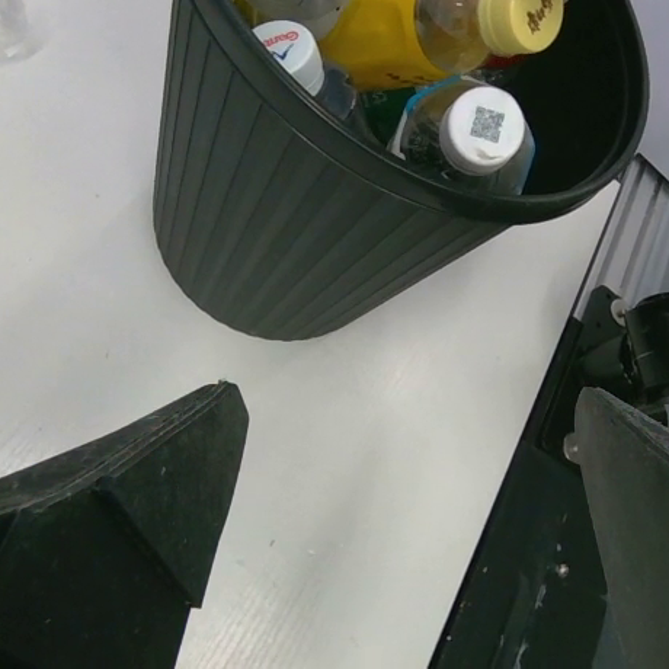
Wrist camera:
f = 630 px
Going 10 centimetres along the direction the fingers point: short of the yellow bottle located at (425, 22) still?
yep
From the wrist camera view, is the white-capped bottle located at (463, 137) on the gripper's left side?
nope
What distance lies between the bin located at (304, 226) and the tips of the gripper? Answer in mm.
Close to 157 millimetres.
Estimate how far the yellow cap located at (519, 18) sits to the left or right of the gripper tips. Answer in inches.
Should be 1.5 inches right.
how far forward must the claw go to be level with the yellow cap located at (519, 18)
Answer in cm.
Estimated 15.4 centimetres.
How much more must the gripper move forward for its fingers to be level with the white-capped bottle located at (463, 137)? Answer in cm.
12.1 centimetres or so.
